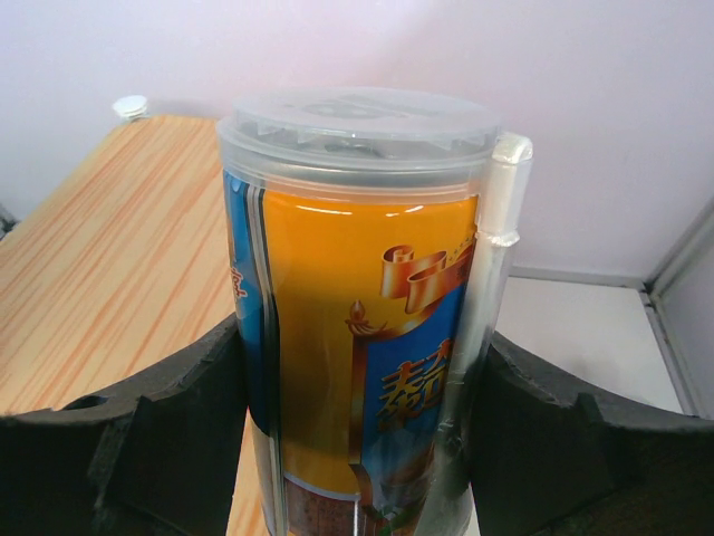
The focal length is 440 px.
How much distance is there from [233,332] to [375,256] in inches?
2.21

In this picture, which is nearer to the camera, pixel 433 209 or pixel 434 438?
pixel 433 209

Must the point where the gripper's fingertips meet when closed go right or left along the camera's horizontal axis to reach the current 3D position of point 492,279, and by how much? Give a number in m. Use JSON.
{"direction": "right", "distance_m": 0.030}

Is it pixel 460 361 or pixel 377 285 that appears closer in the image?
pixel 377 285

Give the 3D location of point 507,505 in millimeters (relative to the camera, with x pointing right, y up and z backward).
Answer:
(31, -50, -92)

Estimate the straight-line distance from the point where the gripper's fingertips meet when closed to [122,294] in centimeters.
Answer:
23.5

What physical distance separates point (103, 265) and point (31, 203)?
618 mm

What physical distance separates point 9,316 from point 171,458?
307 mm

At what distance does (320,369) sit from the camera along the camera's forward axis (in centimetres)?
9.2

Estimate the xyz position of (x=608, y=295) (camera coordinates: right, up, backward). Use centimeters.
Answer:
(40.3, -4.5, -70.4)

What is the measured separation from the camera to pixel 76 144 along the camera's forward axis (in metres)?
0.671

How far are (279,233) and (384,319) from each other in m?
0.026

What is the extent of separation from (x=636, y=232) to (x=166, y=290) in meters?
0.673

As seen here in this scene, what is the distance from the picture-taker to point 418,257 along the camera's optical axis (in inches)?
3.21

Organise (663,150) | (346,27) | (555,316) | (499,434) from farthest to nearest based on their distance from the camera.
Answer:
(555,316) → (663,150) → (346,27) → (499,434)

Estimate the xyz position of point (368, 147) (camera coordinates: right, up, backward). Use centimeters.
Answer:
(0.1, 2.2, -7.9)

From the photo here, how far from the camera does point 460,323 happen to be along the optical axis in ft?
0.321

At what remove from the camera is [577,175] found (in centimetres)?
60.8

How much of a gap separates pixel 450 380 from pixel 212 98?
1.920ft

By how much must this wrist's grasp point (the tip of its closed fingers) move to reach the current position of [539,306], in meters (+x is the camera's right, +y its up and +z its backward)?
(0.285, -0.044, -0.539)

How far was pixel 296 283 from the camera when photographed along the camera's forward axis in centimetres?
8.6

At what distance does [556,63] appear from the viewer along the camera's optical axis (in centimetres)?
49.9

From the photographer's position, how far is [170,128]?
0.461 metres

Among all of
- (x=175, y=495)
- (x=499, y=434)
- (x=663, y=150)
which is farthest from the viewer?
(x=663, y=150)

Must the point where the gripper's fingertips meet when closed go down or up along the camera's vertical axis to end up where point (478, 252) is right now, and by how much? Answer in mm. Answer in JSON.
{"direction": "up", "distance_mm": 20}

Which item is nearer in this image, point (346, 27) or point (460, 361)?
point (460, 361)

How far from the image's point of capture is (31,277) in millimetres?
322
